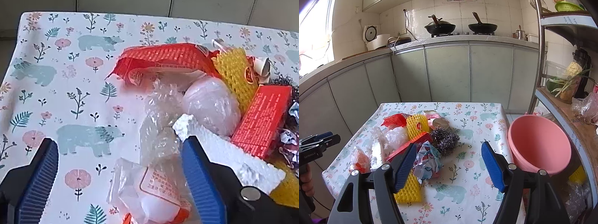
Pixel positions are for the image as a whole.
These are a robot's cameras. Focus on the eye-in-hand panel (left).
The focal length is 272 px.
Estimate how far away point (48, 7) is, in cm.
106.2
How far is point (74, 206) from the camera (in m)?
0.200
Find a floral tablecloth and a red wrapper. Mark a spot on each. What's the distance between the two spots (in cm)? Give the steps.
Floral tablecloth: at (58, 93), depth ≈ 29.9 cm
Red wrapper: at (163, 57), depth ≈ 27.0 cm
Gap across the image ≈ 11.9 cm
Depth gap = 29.9 − 27.0 = 2.9 cm
Total distance = √(gap across the image² + depth gap²) = √(11.9² + 2.9²) = 12.2 cm
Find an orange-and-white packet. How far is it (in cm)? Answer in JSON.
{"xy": [155, 198], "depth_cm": 16.6}
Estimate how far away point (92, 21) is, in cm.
41.0
